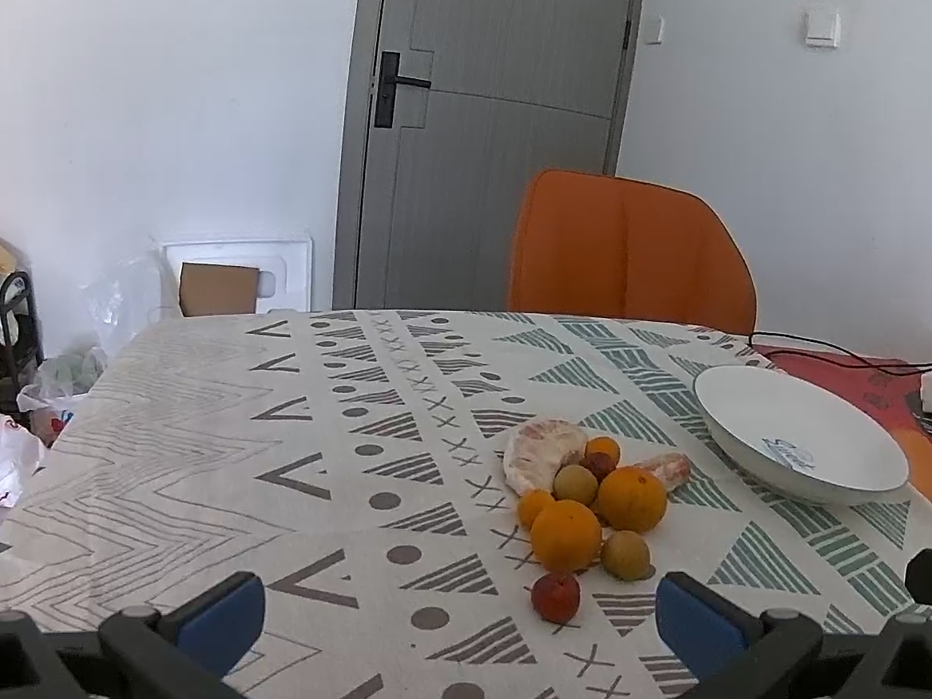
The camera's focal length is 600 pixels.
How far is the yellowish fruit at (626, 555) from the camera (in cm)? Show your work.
Physical size ≈ 2.7 cm
Opposite edges: (626, 531), (626, 580)
Size in pixels = 580 − 531 = 49 px
Depth = focal length × physical size ÷ size in pixels = 600 × 2.7 ÷ 49 = 33.1 cm
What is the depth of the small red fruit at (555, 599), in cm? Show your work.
Physical size ≈ 2.5 cm
Opposite edges: (555, 573), (555, 623)
Size in pixels = 623 − 573 = 50 px
Depth = focal length × physical size ÷ size in pixels = 600 × 2.5 ÷ 50 = 30.0 cm
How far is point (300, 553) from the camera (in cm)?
30.1
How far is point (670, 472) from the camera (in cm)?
38.1
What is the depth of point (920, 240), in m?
0.795
